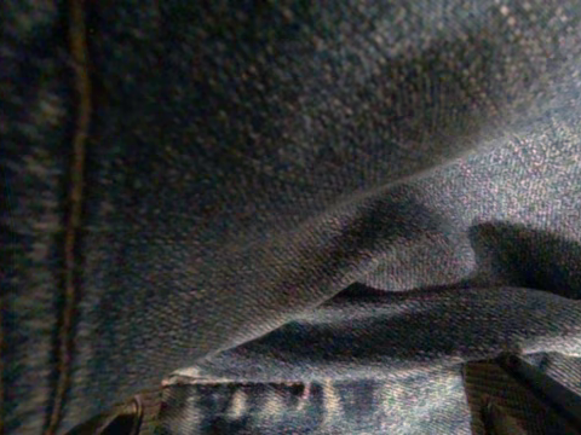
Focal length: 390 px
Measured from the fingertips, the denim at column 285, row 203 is 0.042 m away.
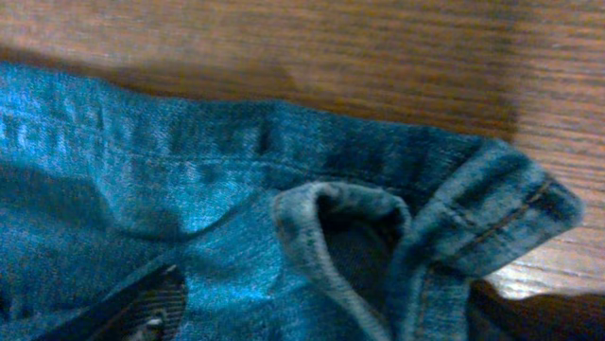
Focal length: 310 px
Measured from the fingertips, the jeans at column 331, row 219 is 0.023 m away.
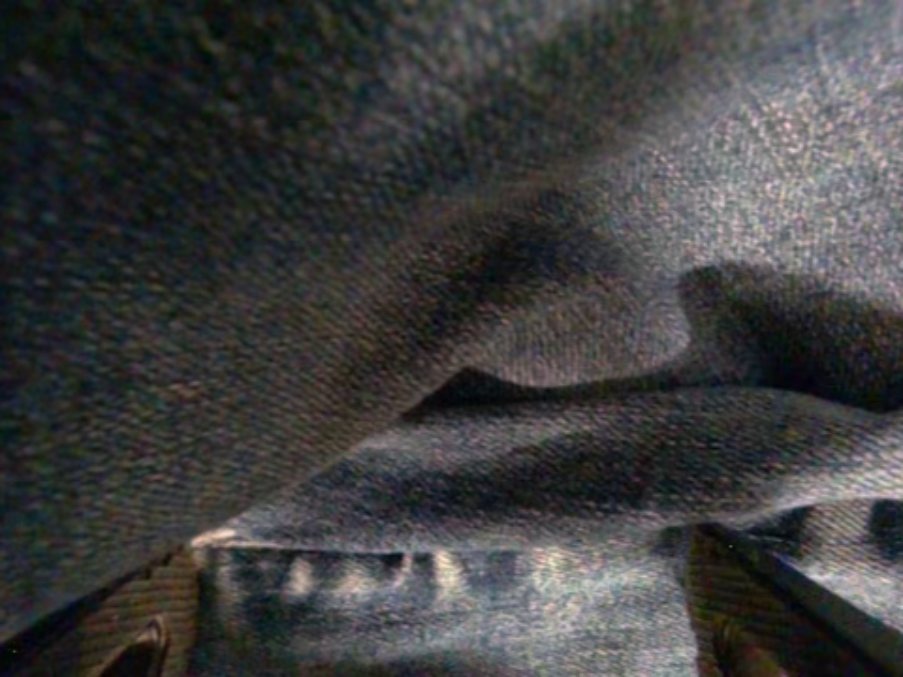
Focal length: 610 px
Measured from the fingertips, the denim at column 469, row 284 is 0.044 m away.
